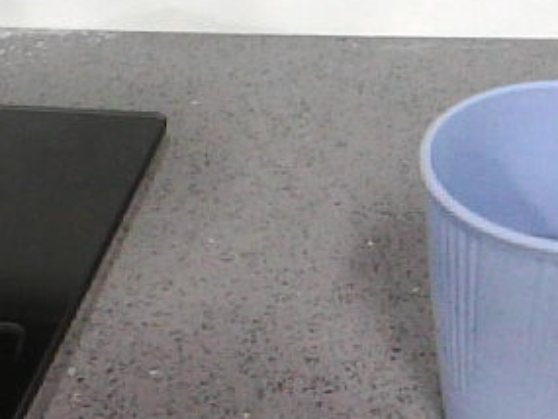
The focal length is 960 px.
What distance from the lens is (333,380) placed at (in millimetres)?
351

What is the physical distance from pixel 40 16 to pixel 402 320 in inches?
12.74

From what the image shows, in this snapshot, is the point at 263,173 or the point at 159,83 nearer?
the point at 263,173

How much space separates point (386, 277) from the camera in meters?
0.40

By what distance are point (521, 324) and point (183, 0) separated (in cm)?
35.9

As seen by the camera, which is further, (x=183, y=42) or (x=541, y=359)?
(x=183, y=42)

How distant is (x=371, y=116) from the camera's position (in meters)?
0.49

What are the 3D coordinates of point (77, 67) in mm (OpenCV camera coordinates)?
(-114, -80, 546)

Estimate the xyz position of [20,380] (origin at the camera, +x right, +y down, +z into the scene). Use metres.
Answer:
(-0.095, 0.063, 0.347)

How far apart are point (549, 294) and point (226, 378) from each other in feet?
0.47

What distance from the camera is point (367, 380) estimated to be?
35.0 centimetres

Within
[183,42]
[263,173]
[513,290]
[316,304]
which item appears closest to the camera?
[513,290]

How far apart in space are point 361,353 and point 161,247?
10.7cm

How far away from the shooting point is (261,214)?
43.4 cm

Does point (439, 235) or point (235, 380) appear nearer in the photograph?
point (439, 235)

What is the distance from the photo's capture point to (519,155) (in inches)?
12.02

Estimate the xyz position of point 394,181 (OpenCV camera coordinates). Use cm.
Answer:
(5.2, -1.3, 44.9)

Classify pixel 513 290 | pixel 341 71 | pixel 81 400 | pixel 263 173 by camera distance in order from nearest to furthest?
pixel 513 290 < pixel 81 400 < pixel 263 173 < pixel 341 71

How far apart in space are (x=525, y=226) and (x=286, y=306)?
0.11m

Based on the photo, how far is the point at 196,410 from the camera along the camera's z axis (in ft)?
1.12

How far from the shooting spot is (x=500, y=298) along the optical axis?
25.7 cm

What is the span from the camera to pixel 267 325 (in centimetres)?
37.5

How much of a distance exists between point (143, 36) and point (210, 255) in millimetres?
207
